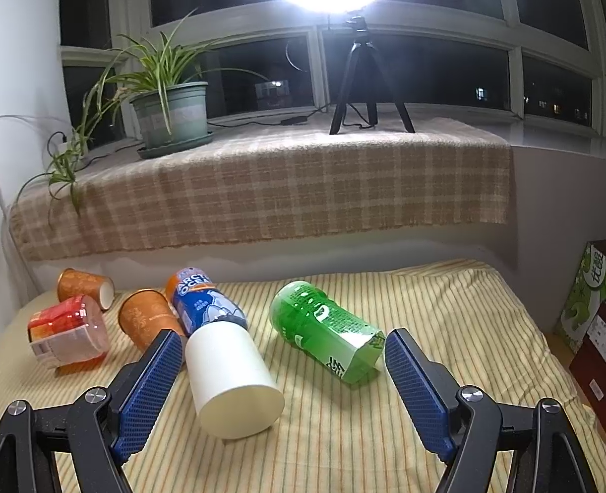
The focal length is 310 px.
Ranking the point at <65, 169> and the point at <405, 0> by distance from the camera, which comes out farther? The point at <405, 0>.
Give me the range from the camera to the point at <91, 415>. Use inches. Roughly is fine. 2 inches.
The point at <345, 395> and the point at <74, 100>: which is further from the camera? The point at <74, 100>.
